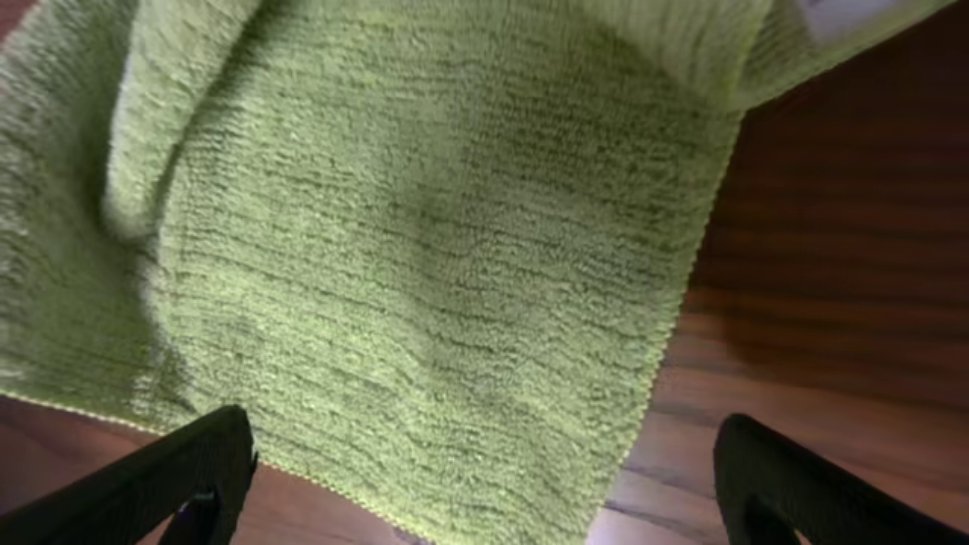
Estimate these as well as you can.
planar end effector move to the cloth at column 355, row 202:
left by 4 cm / up by 3 cm
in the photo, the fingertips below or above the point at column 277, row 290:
below
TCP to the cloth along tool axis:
6 cm
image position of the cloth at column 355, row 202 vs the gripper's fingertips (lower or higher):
higher
